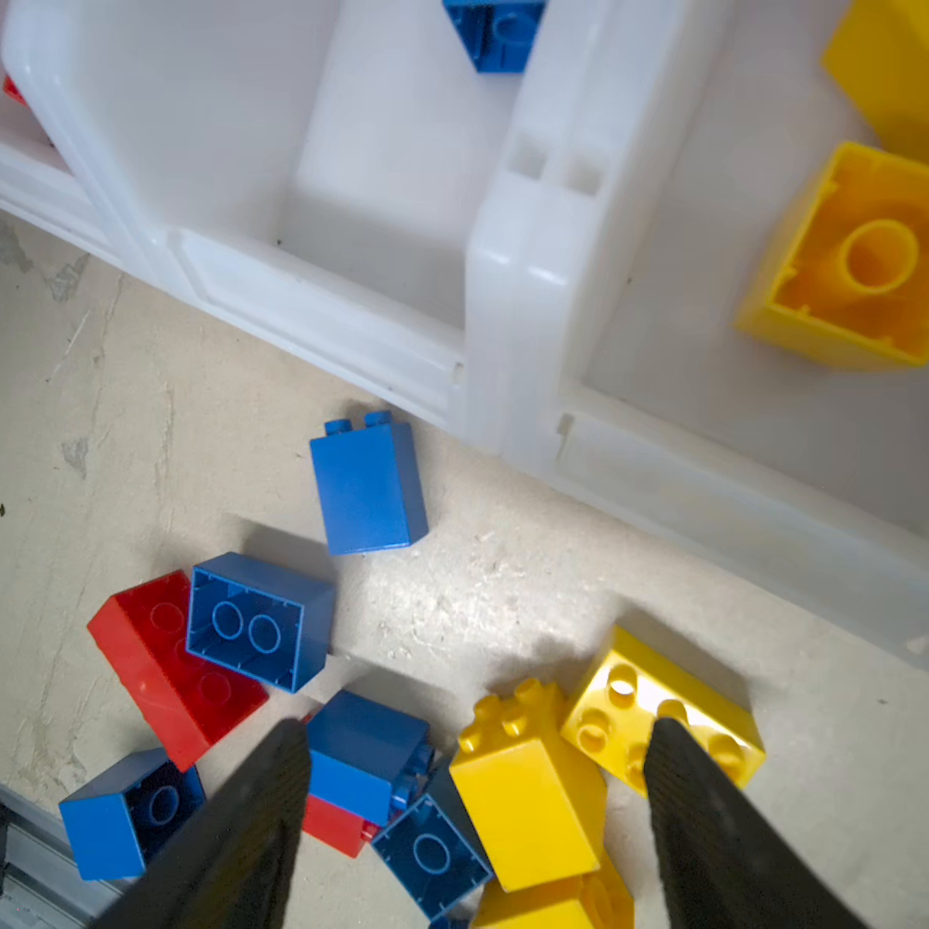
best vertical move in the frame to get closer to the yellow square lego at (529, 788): down
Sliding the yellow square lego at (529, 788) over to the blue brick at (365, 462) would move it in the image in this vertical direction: up.
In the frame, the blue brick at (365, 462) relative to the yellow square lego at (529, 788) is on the left.
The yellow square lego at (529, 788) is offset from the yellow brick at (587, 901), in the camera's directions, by 2 cm left, 3 cm up and 1 cm back.
